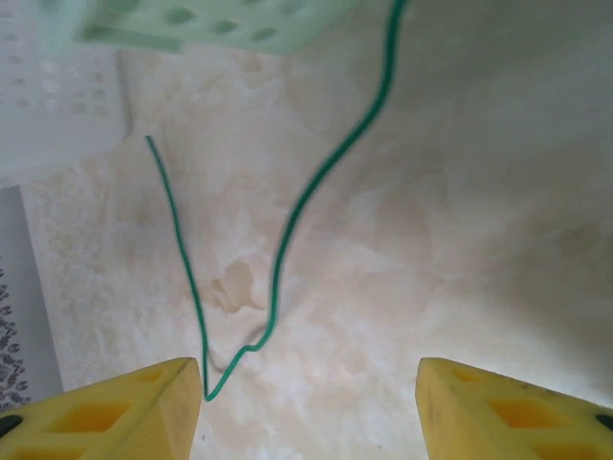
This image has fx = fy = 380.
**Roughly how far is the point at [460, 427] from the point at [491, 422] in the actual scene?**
Between the point at [460, 427] and the point at [491, 422], the distance is 8 mm.

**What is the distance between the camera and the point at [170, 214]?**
The point at [170, 214] appears at a camera distance of 236 mm.

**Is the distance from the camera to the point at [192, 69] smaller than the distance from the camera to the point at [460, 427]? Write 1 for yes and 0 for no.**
0

